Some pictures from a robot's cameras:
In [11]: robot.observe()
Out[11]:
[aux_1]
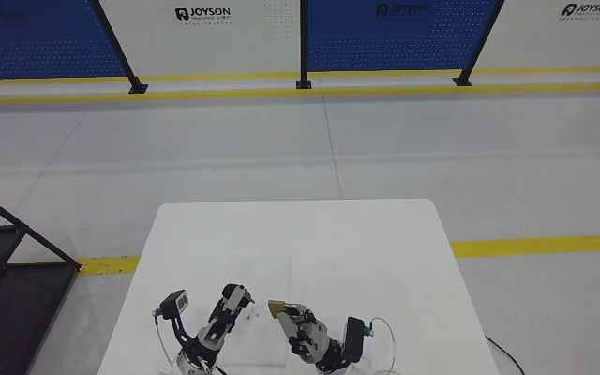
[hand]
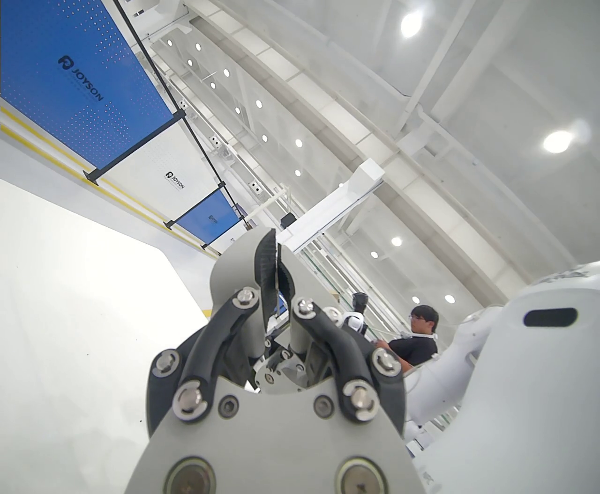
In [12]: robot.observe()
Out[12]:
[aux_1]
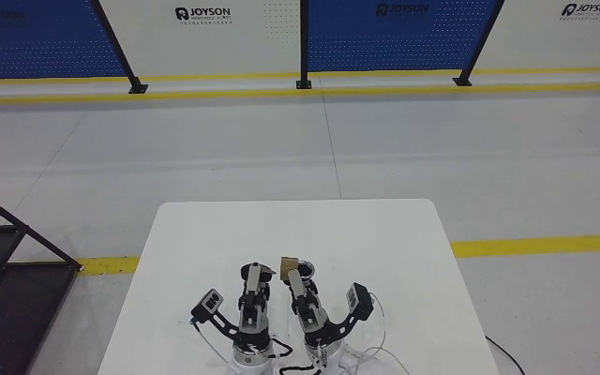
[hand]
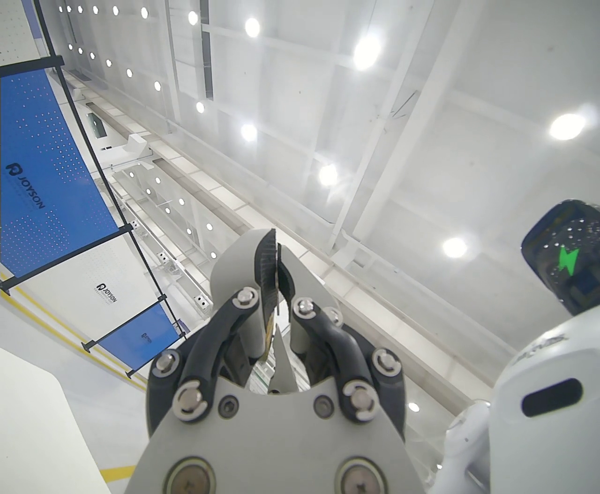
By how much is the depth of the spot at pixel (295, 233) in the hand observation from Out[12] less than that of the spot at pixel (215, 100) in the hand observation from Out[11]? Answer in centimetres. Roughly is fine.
208 centimeters.
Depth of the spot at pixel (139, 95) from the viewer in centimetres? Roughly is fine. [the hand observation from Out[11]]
181 centimeters.
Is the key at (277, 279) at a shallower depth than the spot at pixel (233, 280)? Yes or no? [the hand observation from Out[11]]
No.
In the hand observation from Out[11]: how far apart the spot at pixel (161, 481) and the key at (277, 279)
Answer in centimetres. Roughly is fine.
10 centimeters.
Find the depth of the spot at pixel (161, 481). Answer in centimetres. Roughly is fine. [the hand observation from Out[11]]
5 centimeters.
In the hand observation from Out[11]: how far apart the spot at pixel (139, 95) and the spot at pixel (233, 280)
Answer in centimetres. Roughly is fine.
246 centimeters.
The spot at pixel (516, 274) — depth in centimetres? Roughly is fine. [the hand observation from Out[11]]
507 centimeters.
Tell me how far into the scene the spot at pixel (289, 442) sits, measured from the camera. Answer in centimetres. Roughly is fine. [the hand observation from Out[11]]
6 centimeters.
